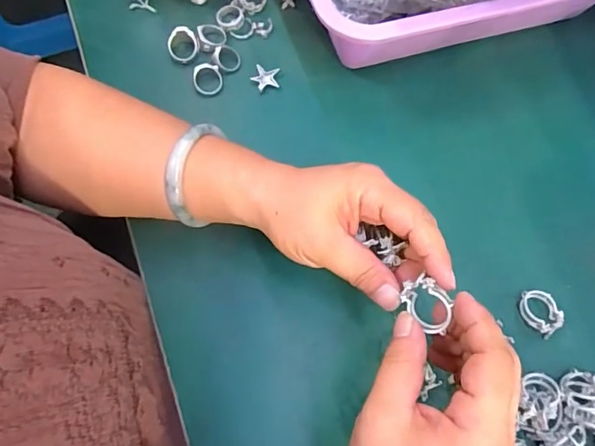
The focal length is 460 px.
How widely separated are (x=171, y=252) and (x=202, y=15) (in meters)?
0.209

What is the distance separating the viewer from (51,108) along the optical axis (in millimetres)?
295

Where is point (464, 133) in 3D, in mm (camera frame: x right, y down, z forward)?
(141, -75, 379)

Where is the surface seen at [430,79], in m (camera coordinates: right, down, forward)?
(0.116, -0.125, 0.391)

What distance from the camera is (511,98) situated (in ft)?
1.307

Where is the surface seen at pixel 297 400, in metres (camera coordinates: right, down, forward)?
(0.001, 0.118, 0.311)

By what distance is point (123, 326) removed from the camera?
0.878 feet

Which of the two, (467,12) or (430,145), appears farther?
(430,145)

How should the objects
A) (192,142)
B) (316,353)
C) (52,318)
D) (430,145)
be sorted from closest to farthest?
(52,318) < (192,142) < (316,353) < (430,145)

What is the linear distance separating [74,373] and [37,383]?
1.7 centimetres

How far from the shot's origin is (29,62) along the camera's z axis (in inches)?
12.20

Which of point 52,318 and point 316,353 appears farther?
point 316,353

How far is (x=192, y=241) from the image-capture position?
0.333 metres

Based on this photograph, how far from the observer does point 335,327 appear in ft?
1.068

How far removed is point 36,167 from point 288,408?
0.734 ft

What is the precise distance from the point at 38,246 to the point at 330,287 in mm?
185

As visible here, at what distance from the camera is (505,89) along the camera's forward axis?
0.401 m

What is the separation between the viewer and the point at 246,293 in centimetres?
32.9

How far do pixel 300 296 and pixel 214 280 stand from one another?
0.201 ft

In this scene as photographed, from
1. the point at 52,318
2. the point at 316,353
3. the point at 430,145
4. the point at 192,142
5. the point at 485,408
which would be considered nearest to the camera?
the point at 485,408

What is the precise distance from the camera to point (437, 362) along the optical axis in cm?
26.6

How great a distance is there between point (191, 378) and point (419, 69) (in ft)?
1.001

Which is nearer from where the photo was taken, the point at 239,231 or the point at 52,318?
the point at 52,318
